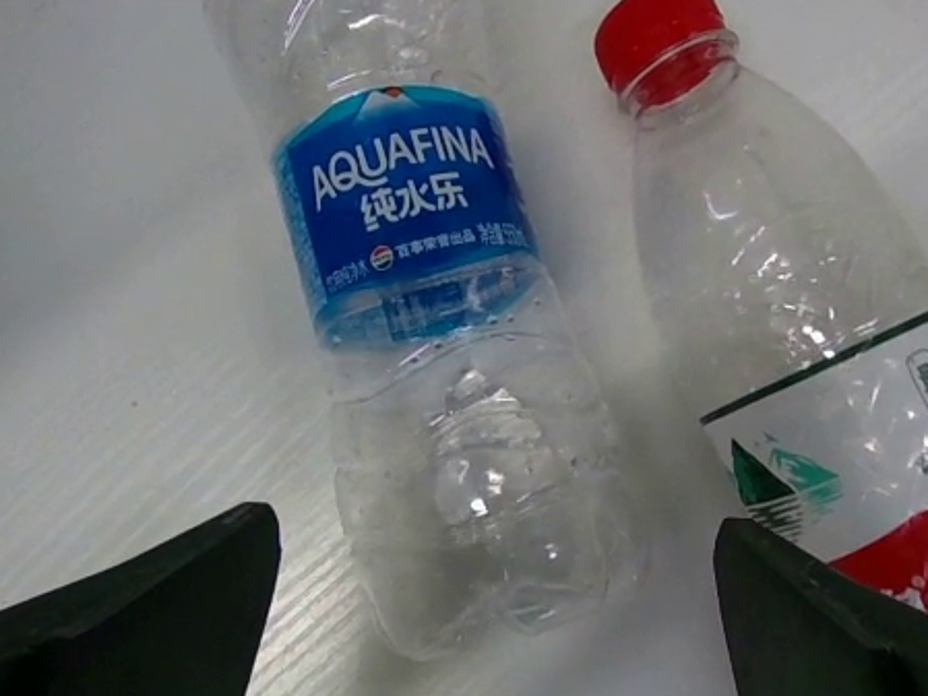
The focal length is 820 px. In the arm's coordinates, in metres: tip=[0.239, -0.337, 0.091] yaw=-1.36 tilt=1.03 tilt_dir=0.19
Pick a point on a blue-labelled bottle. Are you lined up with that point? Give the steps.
Blue-labelled bottle: pixel (480, 498)
Going straight down, the gripper lands at: (491, 540)
Offset right in the picture ≈ -0.003 m
Offset up in the picture ≈ 0.009 m
Picture right, in the arm's axes = (cos(yaw), sin(yaw)) = (cos(-1.36), sin(-1.36)) = (0.209, -0.978)
Picture up, in the arm's axes = (-sin(yaw), cos(yaw)) = (0.978, 0.209)
Move = offset right × picture right + offset up × picture up = -0.003 × (0.209, -0.978) + 0.009 × (0.978, 0.209) = (0.008, 0.005) m
New position = tip + move = (0.239, -0.337) + (0.008, 0.005) = (0.247, -0.332) m
Distance to move = √(0.008² + 0.005²) = 0.009 m
Lined up (within 0.02 m)? 0.009 < 0.02, so yes
